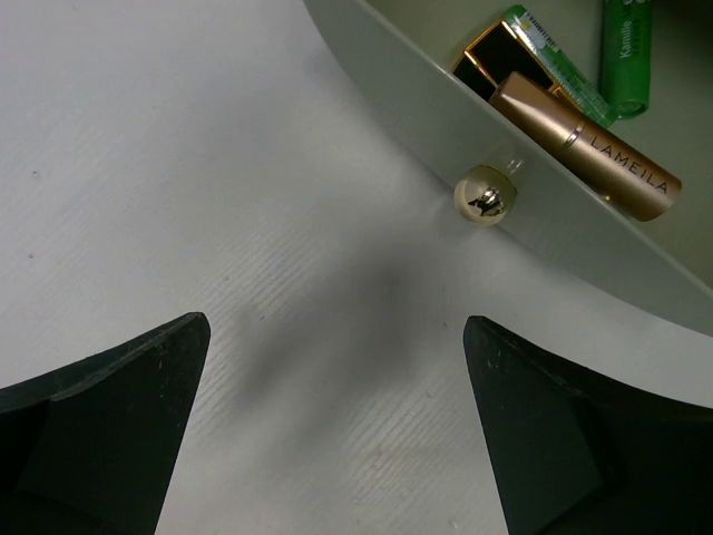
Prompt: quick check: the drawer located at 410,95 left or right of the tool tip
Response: Right.

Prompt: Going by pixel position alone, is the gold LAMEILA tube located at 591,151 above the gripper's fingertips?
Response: Yes.

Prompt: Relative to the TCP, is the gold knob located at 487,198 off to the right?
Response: Yes.

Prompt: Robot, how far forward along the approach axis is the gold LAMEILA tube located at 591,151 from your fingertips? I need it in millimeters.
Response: 66 millimeters.

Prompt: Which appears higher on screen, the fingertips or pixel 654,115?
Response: Pixel 654,115.

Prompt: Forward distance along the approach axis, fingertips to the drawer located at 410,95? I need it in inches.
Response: 2.7 inches.

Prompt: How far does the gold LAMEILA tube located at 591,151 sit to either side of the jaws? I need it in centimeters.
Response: Right by 10.0 centimeters.

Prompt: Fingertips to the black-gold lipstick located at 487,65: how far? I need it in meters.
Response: 0.130 meters.

